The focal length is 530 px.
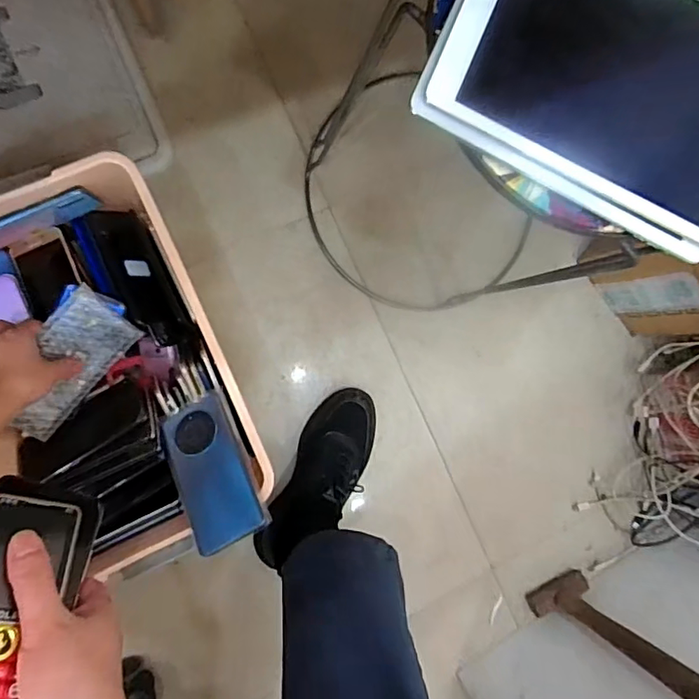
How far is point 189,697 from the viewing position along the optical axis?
76.9 cm

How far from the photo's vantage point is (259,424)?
2.456 ft

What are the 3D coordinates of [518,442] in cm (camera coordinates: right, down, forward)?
(26.3, 14.4, 86.5)

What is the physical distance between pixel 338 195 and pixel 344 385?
0.280 meters

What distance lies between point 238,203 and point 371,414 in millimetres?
356

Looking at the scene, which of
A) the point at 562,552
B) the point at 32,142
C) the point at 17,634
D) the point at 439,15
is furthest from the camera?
the point at 562,552

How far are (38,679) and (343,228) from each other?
62.1 cm

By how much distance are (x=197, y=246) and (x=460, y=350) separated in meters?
0.423

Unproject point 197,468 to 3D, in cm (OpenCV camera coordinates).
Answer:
(-16.9, 12.8, 58.0)

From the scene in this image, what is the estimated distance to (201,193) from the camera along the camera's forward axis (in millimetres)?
721

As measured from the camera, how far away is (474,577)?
2.732 ft

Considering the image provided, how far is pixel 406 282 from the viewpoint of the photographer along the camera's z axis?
0.796 meters

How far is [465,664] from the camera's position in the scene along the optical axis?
814 mm

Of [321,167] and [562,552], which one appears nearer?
[321,167]

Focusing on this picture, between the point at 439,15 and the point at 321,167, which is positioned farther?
the point at 321,167

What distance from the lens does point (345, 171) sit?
2.520 ft

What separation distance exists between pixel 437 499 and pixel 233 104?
25.44 inches

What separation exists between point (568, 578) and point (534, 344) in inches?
13.68

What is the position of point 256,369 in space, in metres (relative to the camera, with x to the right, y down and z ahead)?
(-0.134, 0.026, 0.743)

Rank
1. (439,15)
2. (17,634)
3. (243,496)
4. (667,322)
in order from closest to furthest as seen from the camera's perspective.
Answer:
1. (17,634)
2. (439,15)
3. (243,496)
4. (667,322)

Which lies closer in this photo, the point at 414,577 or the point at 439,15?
the point at 439,15

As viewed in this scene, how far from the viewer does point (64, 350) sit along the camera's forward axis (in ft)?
1.899

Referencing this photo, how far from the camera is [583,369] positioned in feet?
2.832
